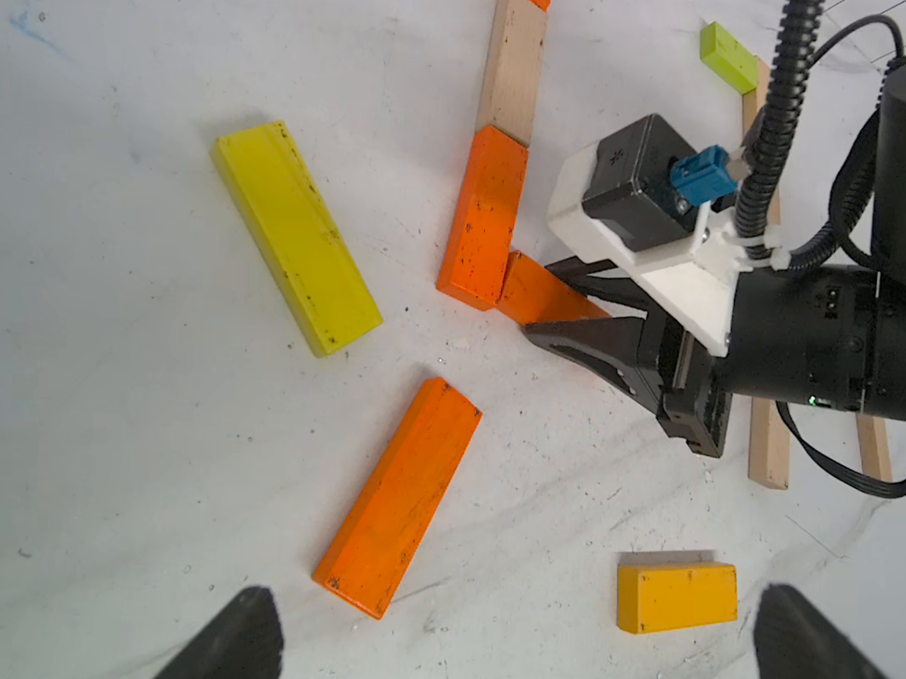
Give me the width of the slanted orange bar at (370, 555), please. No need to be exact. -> ~31 mm
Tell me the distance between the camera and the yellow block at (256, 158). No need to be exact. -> ~223 mm
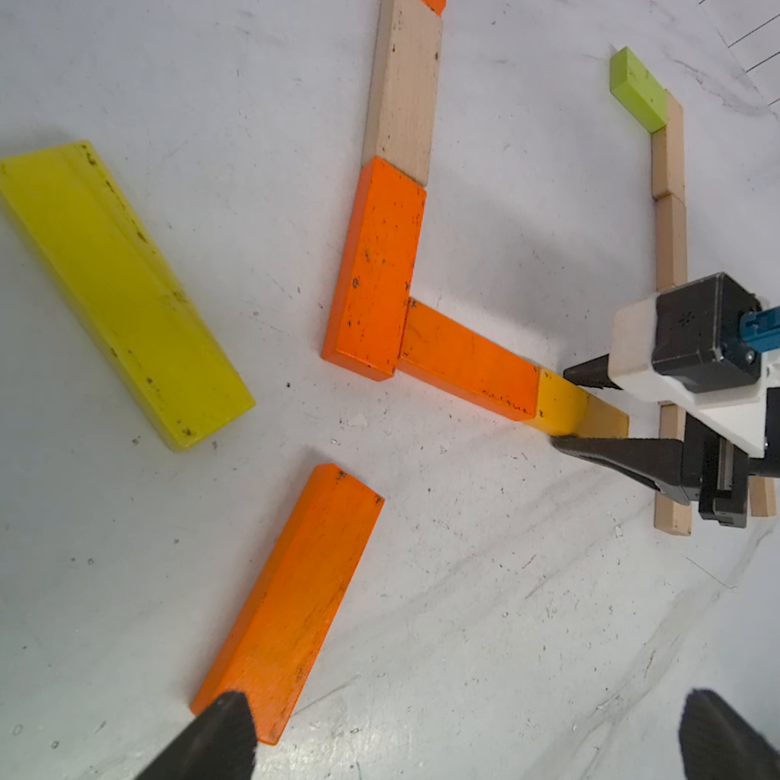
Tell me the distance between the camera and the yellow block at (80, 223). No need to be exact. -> ~147 mm
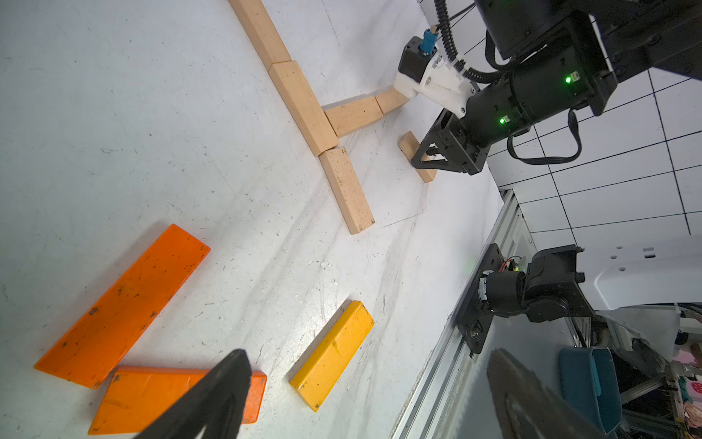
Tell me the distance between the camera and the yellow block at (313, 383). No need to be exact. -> ~206 mm
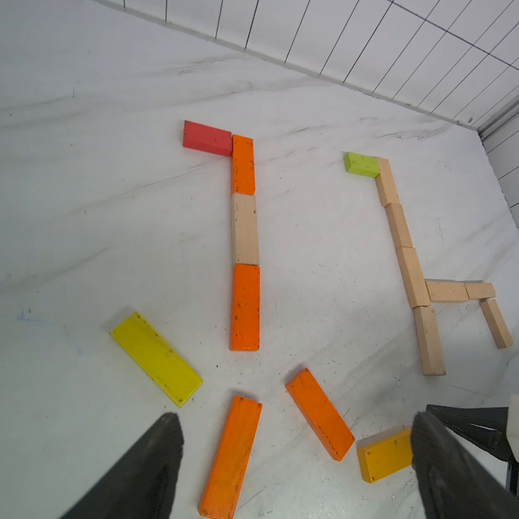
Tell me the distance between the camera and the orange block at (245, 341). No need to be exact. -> ~303 mm
